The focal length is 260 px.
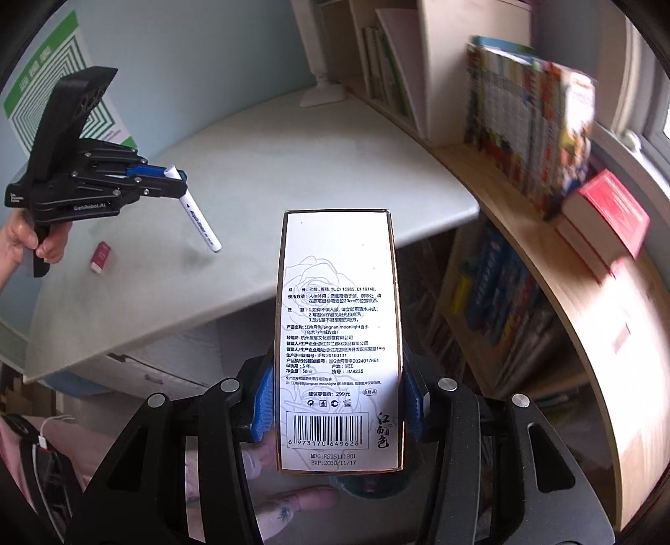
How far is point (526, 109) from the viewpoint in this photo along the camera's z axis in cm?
20.5

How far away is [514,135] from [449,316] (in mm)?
448

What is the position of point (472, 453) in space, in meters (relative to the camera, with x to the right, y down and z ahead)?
(0.033, 0.045, 0.045)

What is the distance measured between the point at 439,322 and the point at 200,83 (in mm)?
1021

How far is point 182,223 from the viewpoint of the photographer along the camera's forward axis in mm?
368

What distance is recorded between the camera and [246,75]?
1.865 ft

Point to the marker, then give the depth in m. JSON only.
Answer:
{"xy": [199, 220], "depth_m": 0.235}

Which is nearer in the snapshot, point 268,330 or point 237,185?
point 237,185

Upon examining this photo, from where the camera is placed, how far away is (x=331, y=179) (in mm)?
346

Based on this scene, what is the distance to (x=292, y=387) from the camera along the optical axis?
84 millimetres

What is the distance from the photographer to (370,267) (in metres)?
0.10

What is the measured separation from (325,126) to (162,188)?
37.8 centimetres

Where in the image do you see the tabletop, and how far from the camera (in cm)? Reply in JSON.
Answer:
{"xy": [293, 167], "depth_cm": 38.1}

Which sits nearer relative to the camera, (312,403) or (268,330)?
(312,403)

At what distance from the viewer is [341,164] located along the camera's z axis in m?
0.36

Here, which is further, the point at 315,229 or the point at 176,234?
the point at 176,234

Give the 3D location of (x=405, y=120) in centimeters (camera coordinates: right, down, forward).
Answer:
(12.8, -29.1, 41.5)

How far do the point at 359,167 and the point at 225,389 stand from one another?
1.132 feet

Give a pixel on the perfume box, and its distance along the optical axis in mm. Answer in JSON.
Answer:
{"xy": [338, 336], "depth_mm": 91}

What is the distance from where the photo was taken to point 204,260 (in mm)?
308

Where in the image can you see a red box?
[99,257]
